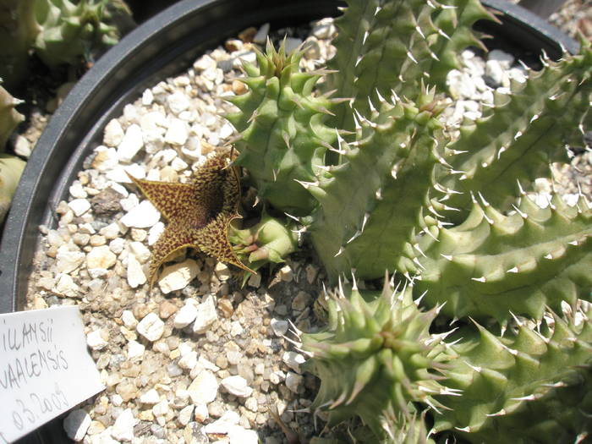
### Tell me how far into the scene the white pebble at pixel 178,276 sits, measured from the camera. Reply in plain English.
17.6 centimeters.

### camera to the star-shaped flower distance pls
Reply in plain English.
17.5 centimeters from the camera.

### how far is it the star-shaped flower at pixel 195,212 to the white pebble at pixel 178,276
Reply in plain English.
Approximately 1.6 centimeters.

